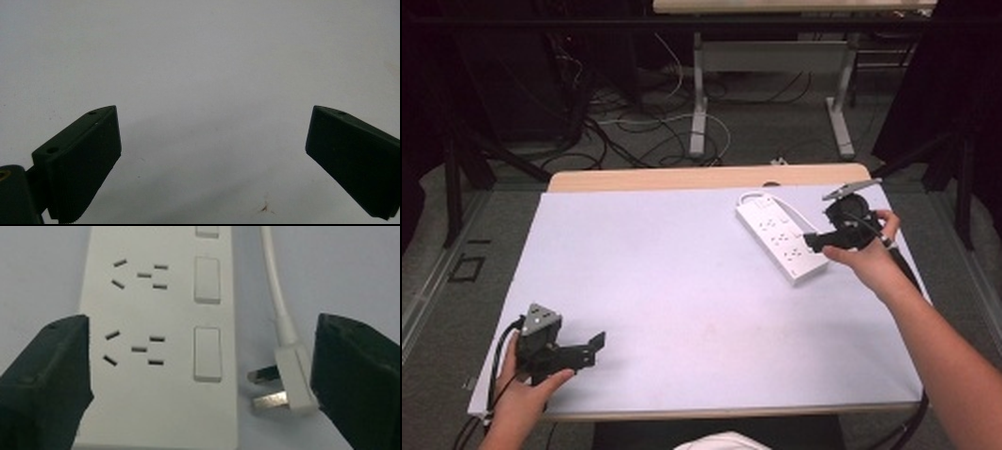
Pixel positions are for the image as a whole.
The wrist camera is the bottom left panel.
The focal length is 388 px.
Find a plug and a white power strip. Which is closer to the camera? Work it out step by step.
Plug: at (295, 381), depth ~ 19.1 cm
White power strip: at (162, 292), depth ~ 21.3 cm
Comparison: 19.1 < 21.3
Closer: plug
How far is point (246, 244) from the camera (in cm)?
26.0
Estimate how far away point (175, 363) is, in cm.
19.7
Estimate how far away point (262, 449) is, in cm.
20.8
